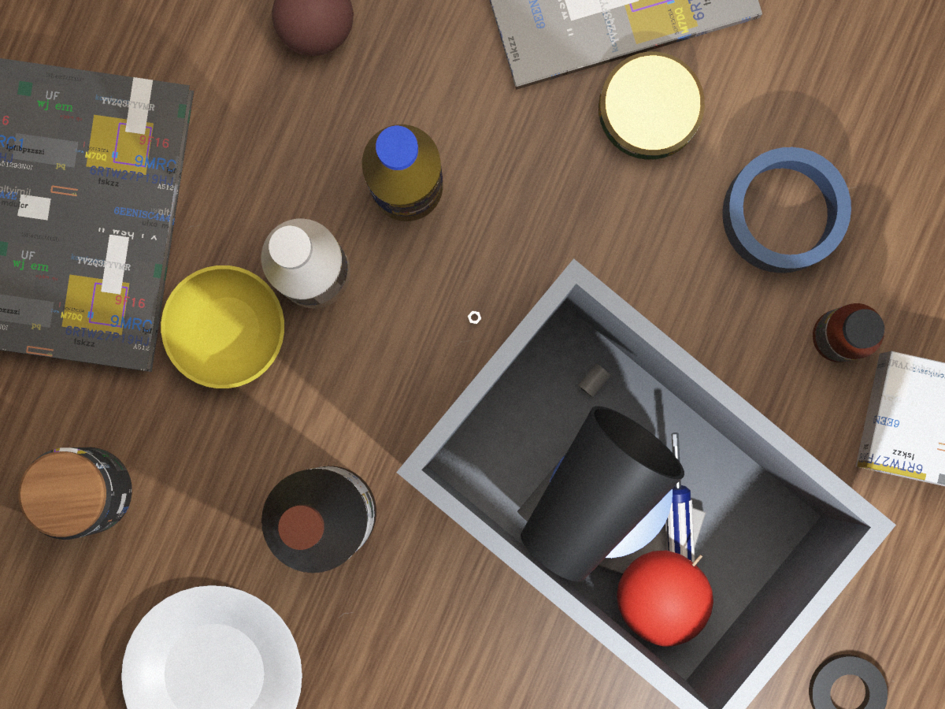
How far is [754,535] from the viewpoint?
172.1 centimetres

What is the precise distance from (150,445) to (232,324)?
0.395ft

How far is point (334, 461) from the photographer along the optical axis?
172.6cm

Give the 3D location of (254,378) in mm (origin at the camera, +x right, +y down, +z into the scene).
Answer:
(-176, 19, 1692)

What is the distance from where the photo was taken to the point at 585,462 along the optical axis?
151.6cm

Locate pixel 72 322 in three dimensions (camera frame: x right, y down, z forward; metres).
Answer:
(-0.325, -0.026, 1.703)

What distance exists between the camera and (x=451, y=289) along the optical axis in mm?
1732

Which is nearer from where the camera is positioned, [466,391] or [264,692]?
[466,391]

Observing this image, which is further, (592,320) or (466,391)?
(592,320)

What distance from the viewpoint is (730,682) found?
5.065ft

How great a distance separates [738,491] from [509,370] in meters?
0.213

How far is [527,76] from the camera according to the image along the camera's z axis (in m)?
1.723

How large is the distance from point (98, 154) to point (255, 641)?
1.369ft

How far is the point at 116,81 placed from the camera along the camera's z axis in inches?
67.35

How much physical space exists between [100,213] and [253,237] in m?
0.126

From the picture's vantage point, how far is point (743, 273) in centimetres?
173.3

